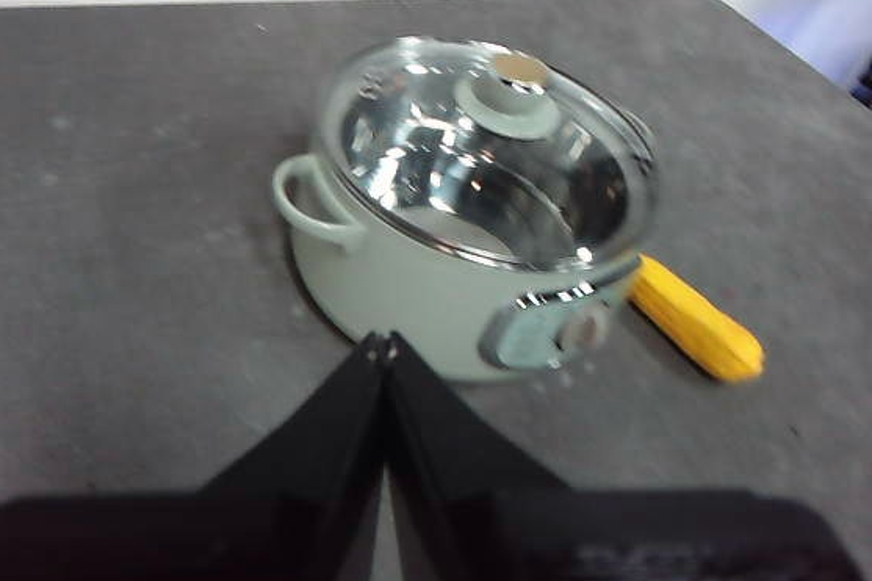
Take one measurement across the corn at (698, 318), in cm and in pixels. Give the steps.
Real size ≈ 4.3 cm
Endpoints: (677, 347), (711, 302)
Size in the image = √((711 - 677)² + (347 - 302)²) = 56 px
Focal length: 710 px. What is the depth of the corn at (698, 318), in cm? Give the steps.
Distance from the camera = focal length × real size / size in the image = 710 × 4.3 / 56 = 54.5 cm
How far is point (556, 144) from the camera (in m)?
0.553
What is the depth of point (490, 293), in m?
0.405
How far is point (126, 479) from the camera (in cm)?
40.6
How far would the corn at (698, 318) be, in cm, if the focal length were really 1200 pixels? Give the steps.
Distance from the camera = focal length × real size / size in the image = 1200 × 4.3 / 56 = 92.1 cm
